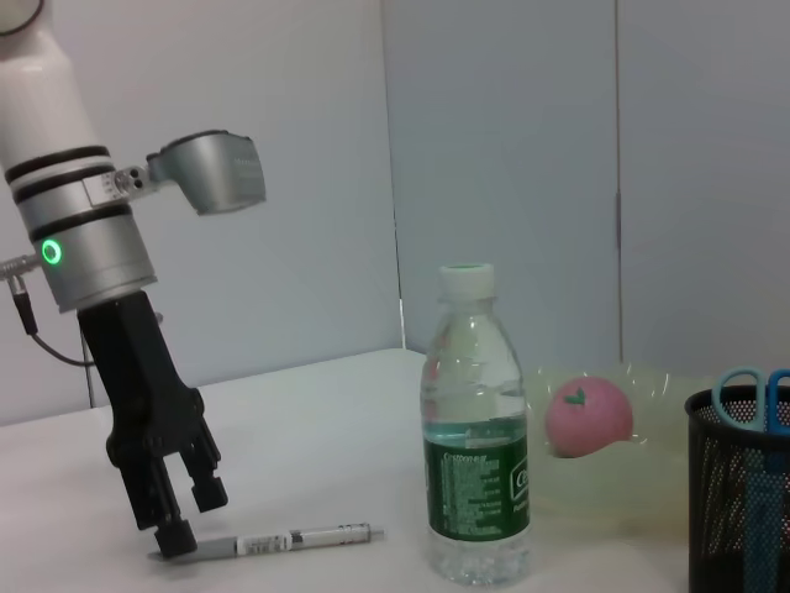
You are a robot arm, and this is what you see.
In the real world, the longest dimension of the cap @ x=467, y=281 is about 2.8 centimeters.
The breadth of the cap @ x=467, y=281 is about 1.9 centimeters.
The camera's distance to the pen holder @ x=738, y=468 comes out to 34.8 centimeters.
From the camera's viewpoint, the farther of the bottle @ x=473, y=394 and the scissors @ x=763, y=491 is the bottle.
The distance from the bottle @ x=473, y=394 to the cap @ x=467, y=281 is 6.1 centimeters.
